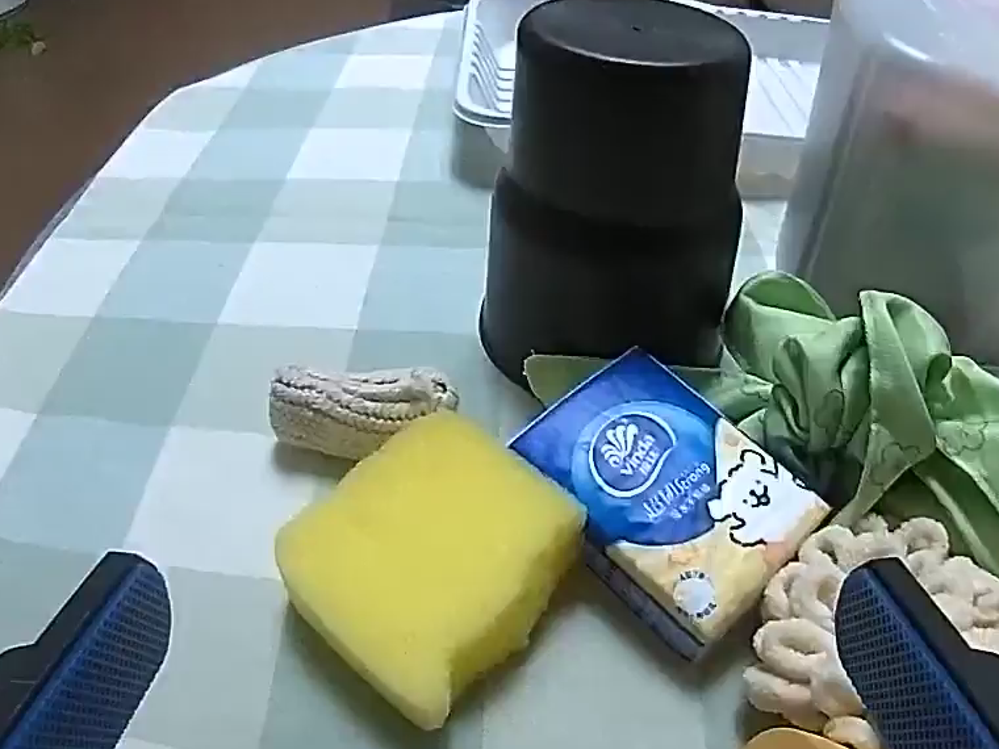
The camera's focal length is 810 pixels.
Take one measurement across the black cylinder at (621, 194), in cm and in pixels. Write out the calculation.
Real size ≈ 7.5 cm
Edge pixels: (496, 181), (743, 208)
Size in pixels = √((743 - 496)² + (208 - 181)²) = 248 px
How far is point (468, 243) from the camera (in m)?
0.328
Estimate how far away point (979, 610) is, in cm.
15.3
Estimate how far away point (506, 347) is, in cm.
26.6
